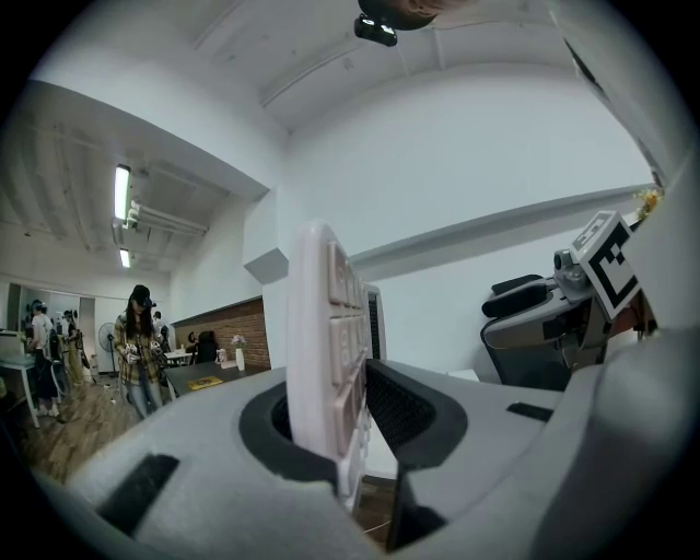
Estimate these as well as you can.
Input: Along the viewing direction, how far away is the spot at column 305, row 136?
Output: 131.1 centimeters
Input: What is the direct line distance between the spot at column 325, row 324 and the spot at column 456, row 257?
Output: 96.9 centimeters
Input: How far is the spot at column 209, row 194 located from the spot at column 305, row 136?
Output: 187.5 centimeters
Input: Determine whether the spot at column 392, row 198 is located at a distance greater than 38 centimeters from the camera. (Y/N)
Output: Y
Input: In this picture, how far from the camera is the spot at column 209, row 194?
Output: 195.1 centimeters
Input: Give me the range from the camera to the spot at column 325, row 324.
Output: 6.2 centimeters
